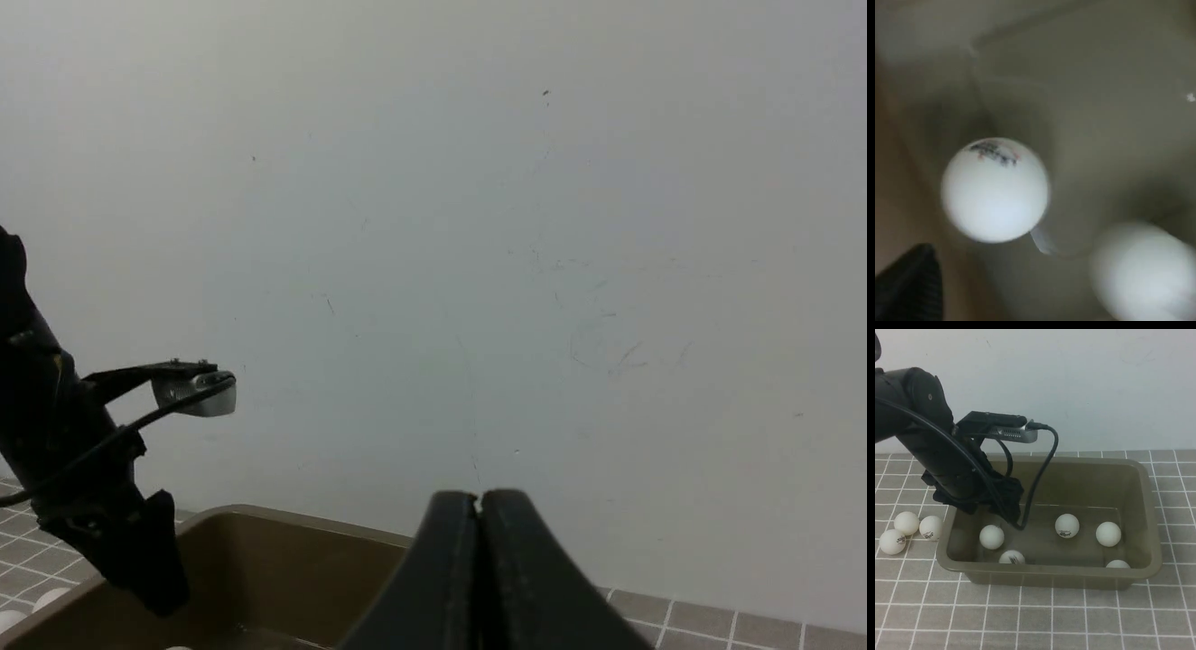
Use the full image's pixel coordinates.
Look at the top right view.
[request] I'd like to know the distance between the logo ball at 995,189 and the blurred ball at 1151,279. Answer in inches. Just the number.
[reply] 2.9
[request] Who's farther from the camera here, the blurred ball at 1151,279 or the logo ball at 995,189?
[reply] blurred ball
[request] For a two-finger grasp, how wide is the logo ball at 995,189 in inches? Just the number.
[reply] 1.5
